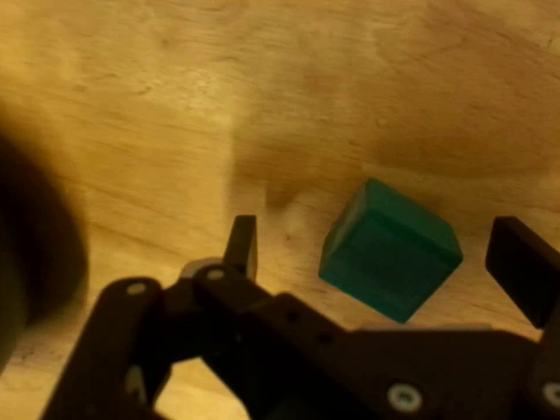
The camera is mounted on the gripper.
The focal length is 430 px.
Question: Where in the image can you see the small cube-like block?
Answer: x=389, y=256

